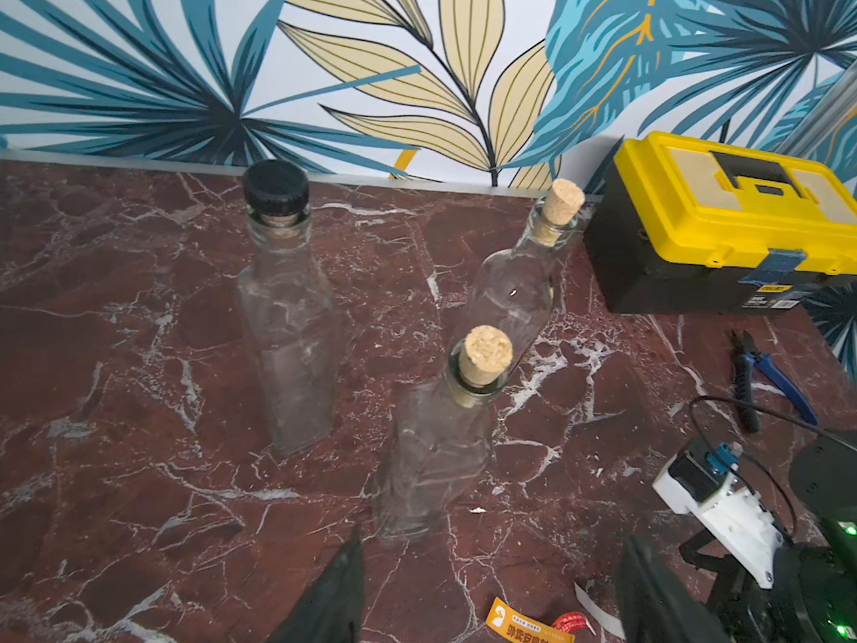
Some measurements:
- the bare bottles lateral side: left
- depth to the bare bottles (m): 0.259
